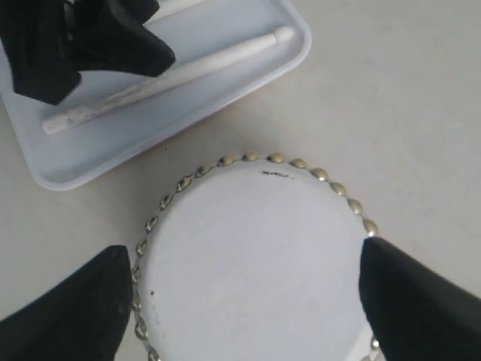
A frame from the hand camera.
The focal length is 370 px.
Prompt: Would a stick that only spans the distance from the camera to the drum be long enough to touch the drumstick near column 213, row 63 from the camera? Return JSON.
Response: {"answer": "no"}

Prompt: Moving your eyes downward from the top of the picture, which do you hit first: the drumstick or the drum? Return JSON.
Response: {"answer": "the drumstick"}

